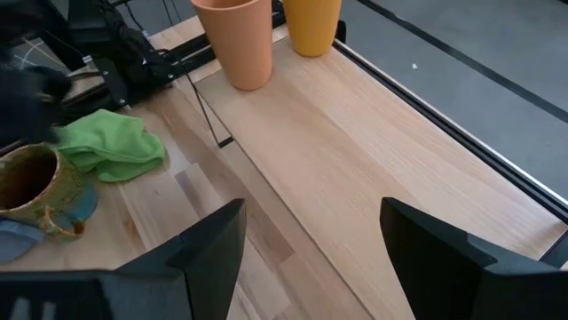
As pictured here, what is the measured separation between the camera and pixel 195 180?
1.660 feet

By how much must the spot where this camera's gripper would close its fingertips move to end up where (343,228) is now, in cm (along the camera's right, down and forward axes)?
(4.1, 4.8, 17.7)

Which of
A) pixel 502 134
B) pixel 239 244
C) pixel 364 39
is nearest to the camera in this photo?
pixel 239 244

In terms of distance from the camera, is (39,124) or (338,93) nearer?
(39,124)

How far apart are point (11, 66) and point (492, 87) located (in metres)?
2.036

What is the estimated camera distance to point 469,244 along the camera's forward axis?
0.230 ft

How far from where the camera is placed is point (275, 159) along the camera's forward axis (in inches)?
13.15

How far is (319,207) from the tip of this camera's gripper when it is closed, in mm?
193

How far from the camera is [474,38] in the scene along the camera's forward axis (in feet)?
6.263

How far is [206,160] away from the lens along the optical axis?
0.526m

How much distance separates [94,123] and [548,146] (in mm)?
1876

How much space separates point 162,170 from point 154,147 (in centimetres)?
4.4

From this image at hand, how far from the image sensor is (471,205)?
0.956 ft

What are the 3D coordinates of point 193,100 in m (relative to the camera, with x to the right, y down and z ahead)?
(-0.204, -0.125, 0.611)

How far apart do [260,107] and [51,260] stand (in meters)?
0.410

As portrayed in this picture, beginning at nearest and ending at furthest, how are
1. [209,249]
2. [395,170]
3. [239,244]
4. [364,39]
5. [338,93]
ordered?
[209,249], [239,244], [395,170], [338,93], [364,39]

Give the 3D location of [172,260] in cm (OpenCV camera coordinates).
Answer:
(-2.5, 2.1, 6.0)

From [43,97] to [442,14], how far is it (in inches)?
97.20

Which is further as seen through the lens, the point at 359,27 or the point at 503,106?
the point at 359,27

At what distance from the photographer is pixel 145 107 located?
0.611 metres

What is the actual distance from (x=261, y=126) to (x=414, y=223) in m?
0.294

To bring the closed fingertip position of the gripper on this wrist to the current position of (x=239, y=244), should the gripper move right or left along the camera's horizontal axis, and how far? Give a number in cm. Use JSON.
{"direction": "left", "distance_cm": 2.7}

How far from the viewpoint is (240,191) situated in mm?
487

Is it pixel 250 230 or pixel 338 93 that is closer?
pixel 338 93

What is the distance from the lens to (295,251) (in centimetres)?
42.7

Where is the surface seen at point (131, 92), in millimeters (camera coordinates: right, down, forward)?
(-330, -140, 598)

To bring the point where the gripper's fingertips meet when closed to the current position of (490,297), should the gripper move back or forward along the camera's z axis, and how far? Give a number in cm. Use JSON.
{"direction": "back", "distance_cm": 5.3}
